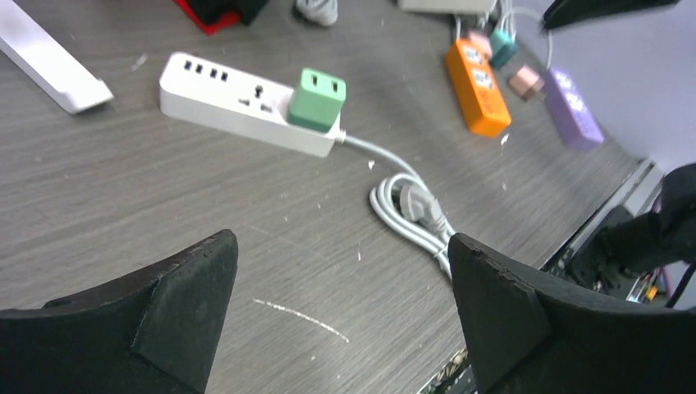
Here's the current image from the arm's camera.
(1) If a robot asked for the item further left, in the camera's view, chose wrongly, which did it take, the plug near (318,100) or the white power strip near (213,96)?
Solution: The plug
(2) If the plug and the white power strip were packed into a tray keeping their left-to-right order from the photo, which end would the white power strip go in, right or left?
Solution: Left
